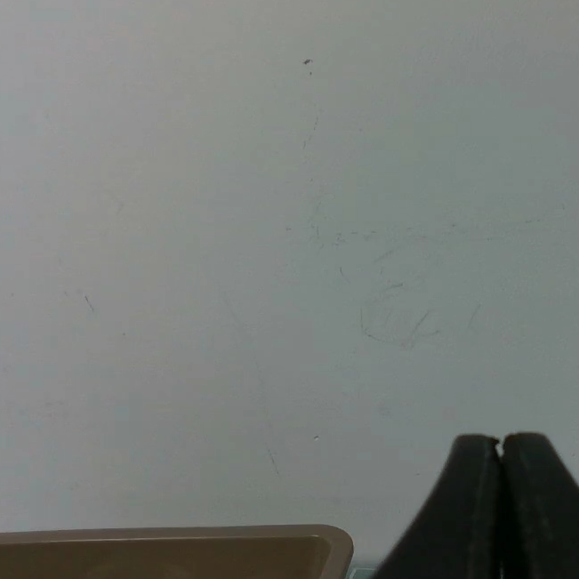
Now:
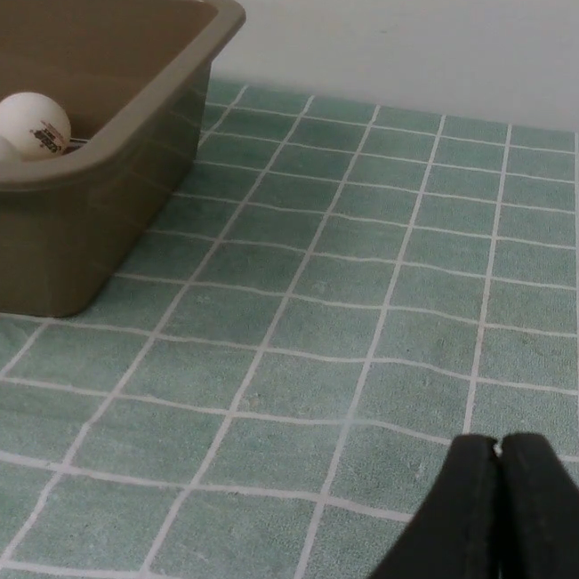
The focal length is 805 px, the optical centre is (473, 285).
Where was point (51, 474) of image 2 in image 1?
out of view
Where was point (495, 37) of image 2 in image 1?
hidden
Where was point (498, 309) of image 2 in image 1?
out of view
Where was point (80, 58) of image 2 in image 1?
out of view
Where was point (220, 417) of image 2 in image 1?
out of view
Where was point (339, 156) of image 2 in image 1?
out of view
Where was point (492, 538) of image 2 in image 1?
on the gripper
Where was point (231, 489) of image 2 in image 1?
out of view
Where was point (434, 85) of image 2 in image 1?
hidden
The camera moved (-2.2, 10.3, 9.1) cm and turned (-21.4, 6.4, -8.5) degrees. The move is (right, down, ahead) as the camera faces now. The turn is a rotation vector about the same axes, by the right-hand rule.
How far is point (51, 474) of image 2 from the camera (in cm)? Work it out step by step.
Match in image 1: out of view, so can't triangulate
Depth by eye ≈ 29.8 cm
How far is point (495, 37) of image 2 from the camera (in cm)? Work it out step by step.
Match in image 1: hidden, so can't triangulate
Depth by eye ≈ 56.0 cm
